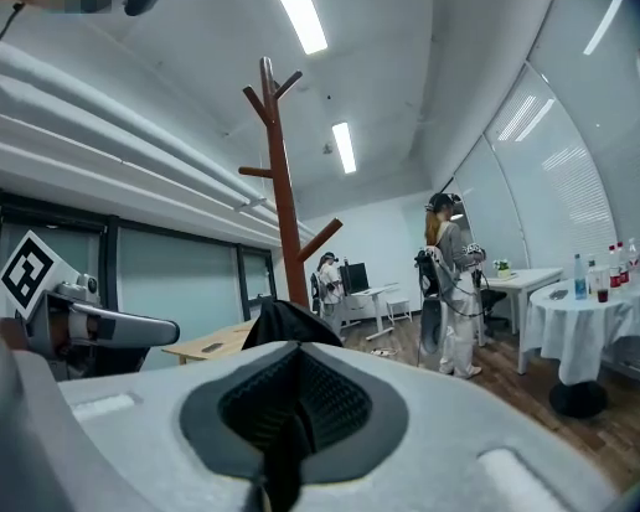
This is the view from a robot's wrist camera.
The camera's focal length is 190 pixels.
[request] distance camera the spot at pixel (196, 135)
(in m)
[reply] 1.68 m.
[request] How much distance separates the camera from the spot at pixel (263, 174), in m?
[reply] 0.36 m.
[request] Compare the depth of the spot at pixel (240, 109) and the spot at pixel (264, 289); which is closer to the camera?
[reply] The spot at pixel (240, 109).
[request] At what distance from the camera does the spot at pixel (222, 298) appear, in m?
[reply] 2.21 m.
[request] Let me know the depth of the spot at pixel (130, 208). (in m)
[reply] 1.02 m.
